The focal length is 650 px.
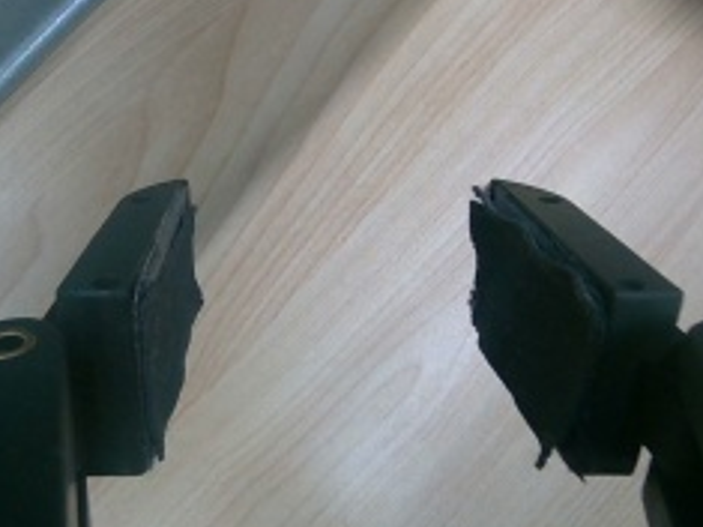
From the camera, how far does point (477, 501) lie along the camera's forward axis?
0.23 m

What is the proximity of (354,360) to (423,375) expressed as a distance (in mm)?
25

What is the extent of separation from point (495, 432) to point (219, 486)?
0.10 metres

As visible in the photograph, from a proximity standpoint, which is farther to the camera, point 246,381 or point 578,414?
point 246,381

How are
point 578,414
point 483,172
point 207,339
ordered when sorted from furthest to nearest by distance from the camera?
1. point 483,172
2. point 207,339
3. point 578,414

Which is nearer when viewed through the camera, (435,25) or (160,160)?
(160,160)

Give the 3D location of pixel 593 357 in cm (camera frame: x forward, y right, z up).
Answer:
(8.3, 2.9, -1.2)

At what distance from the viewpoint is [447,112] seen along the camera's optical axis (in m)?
0.24

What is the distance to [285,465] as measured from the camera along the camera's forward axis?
0.718ft

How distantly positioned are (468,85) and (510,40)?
0.080ft

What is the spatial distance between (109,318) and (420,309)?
0.16 meters

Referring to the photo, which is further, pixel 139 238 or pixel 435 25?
pixel 435 25

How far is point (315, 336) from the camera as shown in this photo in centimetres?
22.4

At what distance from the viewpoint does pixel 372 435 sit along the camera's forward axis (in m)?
0.23

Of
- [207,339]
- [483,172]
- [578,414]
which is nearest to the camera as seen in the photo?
[578,414]

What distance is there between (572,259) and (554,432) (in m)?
0.02

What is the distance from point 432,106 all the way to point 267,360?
4.26 inches

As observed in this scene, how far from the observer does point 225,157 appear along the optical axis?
22.3 centimetres

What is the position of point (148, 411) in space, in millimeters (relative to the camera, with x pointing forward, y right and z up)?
(82, -26, -19)

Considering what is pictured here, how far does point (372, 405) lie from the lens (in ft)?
0.74

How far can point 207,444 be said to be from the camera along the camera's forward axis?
215 mm

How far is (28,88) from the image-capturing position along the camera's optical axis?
21.2 cm

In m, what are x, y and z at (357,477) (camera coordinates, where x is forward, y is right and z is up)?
(0.223, 0.001, -0.073)
